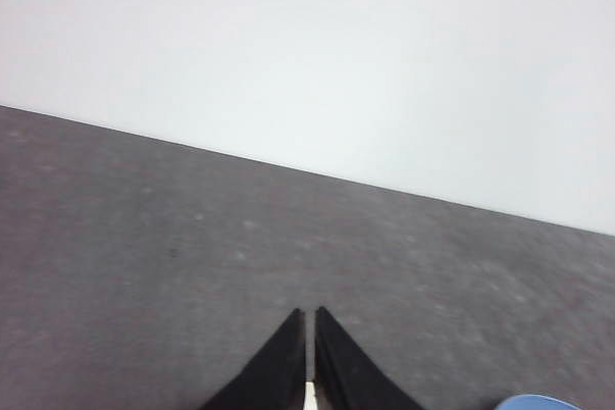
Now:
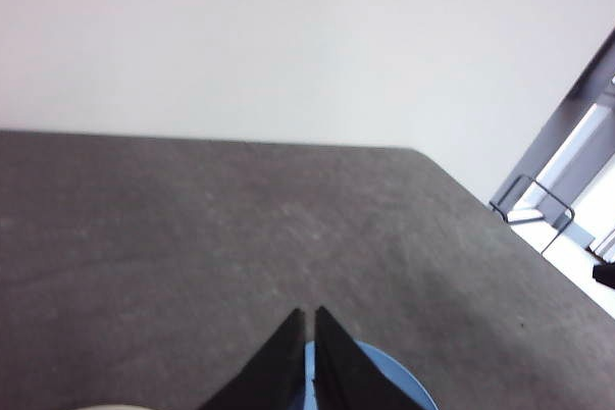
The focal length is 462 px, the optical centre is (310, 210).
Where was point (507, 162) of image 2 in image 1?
out of view
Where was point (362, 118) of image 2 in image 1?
[570, 195]
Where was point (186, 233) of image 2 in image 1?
[391, 265]
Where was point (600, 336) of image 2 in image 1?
out of view
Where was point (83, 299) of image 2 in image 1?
[305, 296]
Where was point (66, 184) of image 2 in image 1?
[294, 205]
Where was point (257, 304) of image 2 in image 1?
[461, 345]
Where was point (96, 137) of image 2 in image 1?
[317, 175]
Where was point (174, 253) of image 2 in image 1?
[381, 279]
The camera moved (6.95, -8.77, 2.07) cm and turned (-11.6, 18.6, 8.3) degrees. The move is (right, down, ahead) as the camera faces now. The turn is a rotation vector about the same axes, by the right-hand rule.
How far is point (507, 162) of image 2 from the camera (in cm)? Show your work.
Same point in image 1: out of view, so can't triangulate
Estimated depth ≈ 158.7 cm
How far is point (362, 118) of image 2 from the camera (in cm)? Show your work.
Same point in image 1: (570, 195)
Lens distortion: small
Corrected for the turn = (570, 195) rotated by (11.6, -18.6, -8.3) degrees = (392, 82)
Shift in y = 82 - 118 = -36 px
Pixels from centre = 82 - 210 = -128 px
Depth = (focal length · move down - pixels from centre · move ahead) / shift = (462 · (-8.77) - (-128) · 2.07) / (-36) = (-4051.74 - (-264.96)) / (-36) = -3786.78 / (-36) = 105.2 cm
